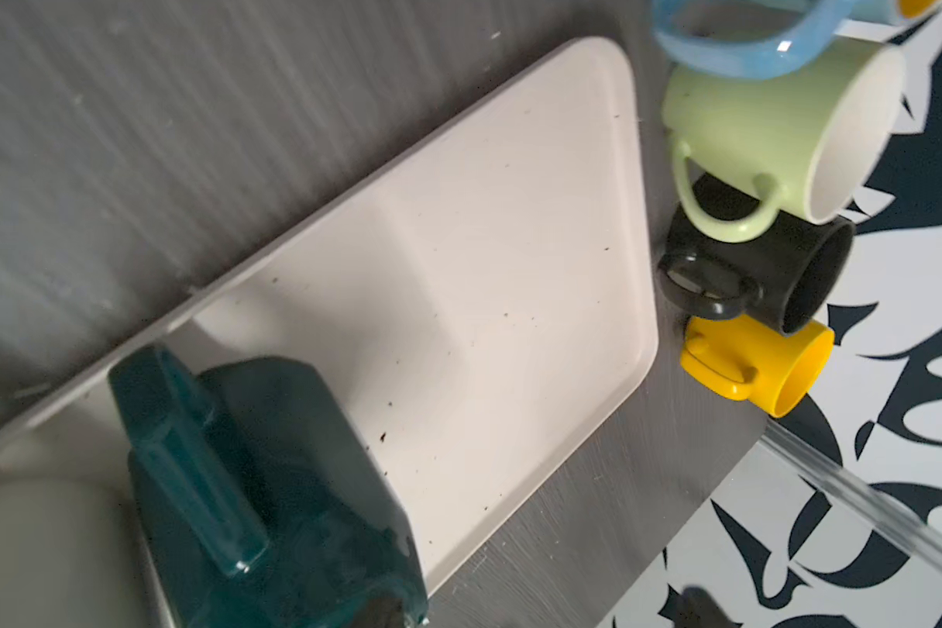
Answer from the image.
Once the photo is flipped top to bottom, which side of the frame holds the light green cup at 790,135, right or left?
right
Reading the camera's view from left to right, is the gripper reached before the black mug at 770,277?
yes
